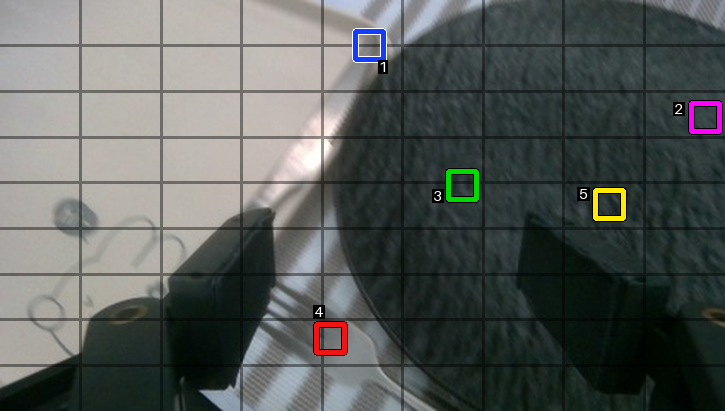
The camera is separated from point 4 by 165 mm.
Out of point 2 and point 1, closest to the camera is point 2.
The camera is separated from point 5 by 164 mm.
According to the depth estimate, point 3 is 174 mm from the camera.
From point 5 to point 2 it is 61 mm.
